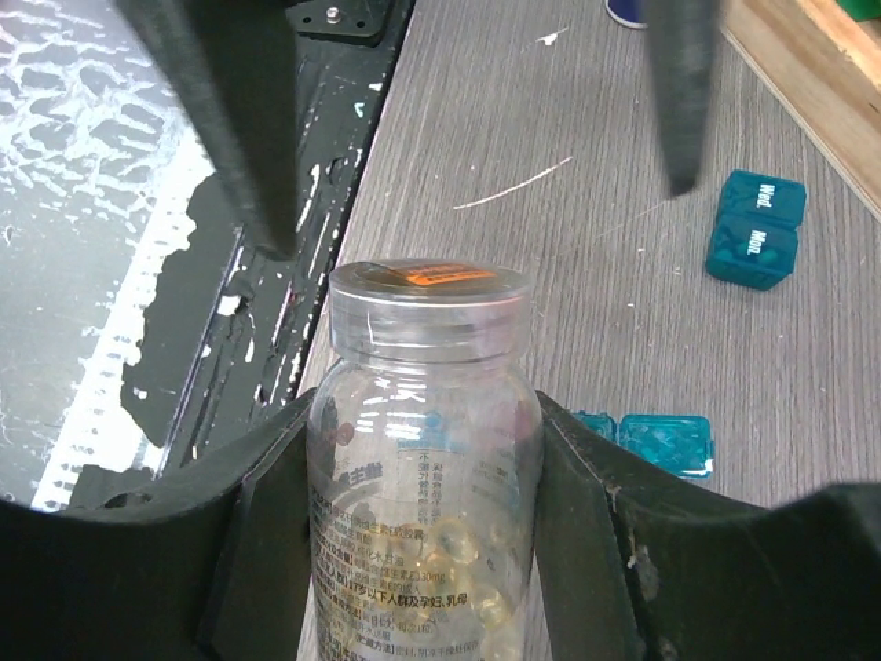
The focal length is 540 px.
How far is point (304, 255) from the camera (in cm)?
32.9
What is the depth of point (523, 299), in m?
0.101
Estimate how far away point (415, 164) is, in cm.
34.1
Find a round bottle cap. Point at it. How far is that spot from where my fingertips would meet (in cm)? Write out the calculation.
Where the fingertips would meet: pixel (425, 401), depth ≈ 14.9 cm
Round bottle cap: pixel (399, 310), depth ≈ 9.2 cm
Ahead = object depth - fingertip depth = 9.2 - 14.9 = -5.7 cm
Right of the fingertips ≈ -0.3 cm
Down from the fingertips ≈ -2.2 cm
Straight-line distance = √(ahead² + right² + down²) = √((-5.7)² + (-0.3)² + (-2.2)²) = 6.1 cm
